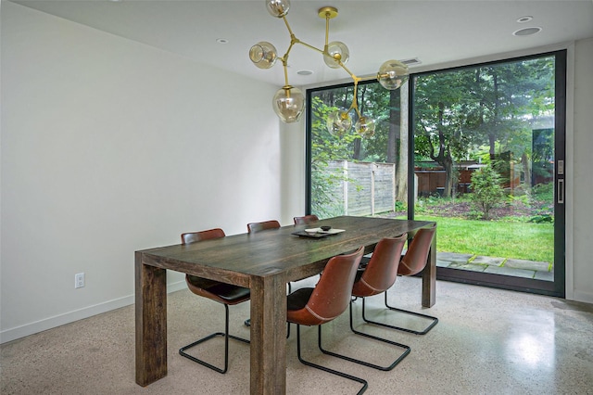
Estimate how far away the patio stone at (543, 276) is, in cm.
406.8
